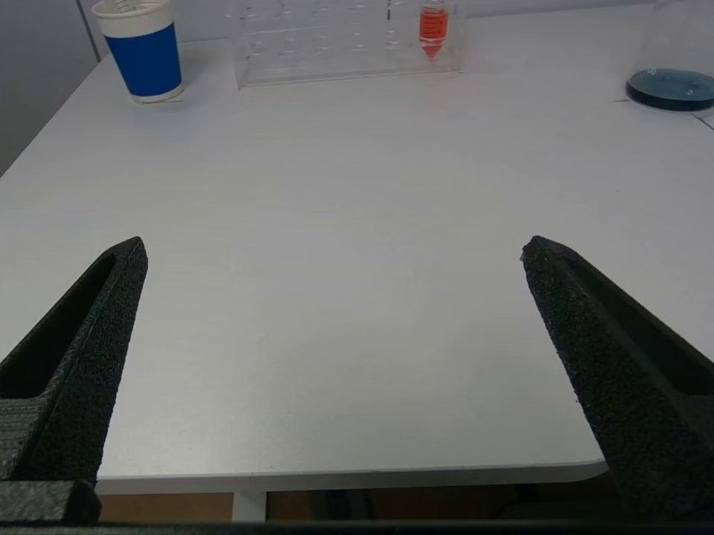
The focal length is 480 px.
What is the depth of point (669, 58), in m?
0.433
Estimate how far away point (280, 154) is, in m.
0.417
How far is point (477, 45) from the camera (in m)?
0.570
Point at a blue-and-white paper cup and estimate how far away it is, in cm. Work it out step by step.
Pixel: (140, 30)
Edge pixels: (112, 54), (176, 45)
Apparent span = √((176 − 112)² + (54 − 45)²) = 65 px
Real span ≈ 6.6 cm
Depth = focal length × real span / apparent span = 480 × 6.6 / 65 = 48.7 cm
